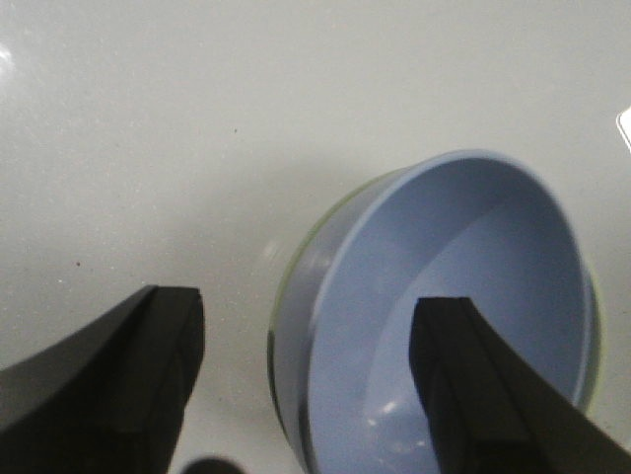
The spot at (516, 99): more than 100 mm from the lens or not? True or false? true
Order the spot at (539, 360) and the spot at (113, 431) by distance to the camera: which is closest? spot at (113, 431)
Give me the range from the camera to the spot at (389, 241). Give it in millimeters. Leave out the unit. 206
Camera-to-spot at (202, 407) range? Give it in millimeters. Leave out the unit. 212
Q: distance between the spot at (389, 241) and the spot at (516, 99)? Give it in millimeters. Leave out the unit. 113
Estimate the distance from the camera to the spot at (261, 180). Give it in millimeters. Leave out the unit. 224
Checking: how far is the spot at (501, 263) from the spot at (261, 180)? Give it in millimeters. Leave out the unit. 113
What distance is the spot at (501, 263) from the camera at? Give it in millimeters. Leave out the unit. 213
